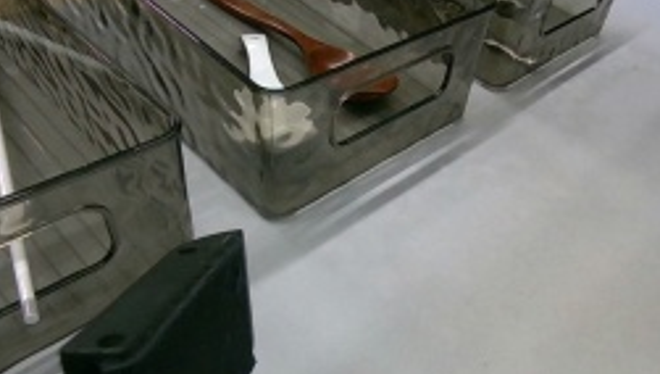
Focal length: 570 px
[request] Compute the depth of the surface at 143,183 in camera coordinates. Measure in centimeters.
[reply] 21.5 cm
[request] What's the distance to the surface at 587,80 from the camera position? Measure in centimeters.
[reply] 39.6 cm
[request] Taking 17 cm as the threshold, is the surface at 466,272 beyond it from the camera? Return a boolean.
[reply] True
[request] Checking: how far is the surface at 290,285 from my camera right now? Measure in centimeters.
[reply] 25.9 cm
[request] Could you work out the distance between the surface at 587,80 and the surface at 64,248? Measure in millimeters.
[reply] 344 mm
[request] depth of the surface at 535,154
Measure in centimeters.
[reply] 33.3 cm
